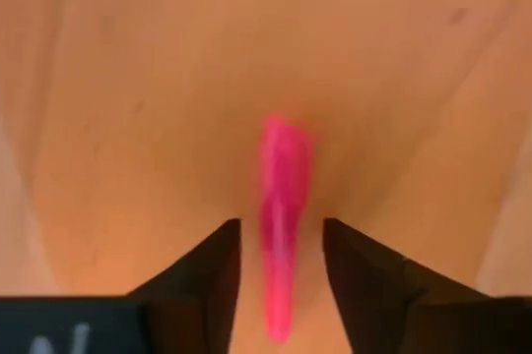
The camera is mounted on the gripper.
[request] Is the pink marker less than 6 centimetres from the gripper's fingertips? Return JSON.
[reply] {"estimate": true}
